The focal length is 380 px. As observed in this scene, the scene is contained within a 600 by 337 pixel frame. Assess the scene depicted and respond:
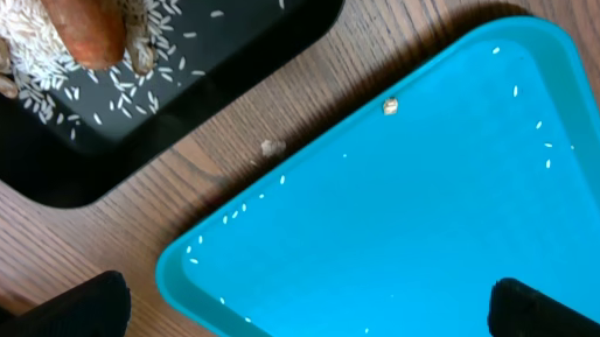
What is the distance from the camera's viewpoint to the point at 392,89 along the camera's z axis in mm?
206

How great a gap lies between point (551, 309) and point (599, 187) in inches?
9.97

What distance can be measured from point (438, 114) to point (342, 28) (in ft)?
0.260

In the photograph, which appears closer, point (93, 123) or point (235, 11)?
point (235, 11)

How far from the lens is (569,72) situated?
20.5 centimetres

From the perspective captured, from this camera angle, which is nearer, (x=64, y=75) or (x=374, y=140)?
(x=64, y=75)

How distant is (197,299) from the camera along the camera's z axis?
28.8 centimetres

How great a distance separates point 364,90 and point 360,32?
1.33 inches

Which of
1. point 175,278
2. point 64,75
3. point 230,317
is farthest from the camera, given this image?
point 230,317

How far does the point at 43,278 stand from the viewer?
0.899ft

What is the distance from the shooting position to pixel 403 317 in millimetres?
328

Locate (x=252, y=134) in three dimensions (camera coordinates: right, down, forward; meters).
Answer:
(-0.028, -0.020, 0.229)

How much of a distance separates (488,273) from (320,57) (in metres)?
0.230

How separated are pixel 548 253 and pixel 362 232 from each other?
0.162 m

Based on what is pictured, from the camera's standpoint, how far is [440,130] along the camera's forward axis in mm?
233

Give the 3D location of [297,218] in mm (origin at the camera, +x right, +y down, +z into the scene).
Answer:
(-2, 34, 260)

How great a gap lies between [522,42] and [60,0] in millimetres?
226

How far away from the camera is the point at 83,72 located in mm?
196

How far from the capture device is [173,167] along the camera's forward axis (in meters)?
0.236

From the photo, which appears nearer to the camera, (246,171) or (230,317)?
(246,171)

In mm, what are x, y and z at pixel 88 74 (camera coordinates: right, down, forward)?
(-110, -49, 197)

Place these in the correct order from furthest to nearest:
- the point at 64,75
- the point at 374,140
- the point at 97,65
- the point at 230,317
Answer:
the point at 230,317
the point at 374,140
the point at 64,75
the point at 97,65

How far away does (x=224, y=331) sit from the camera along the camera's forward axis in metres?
0.300
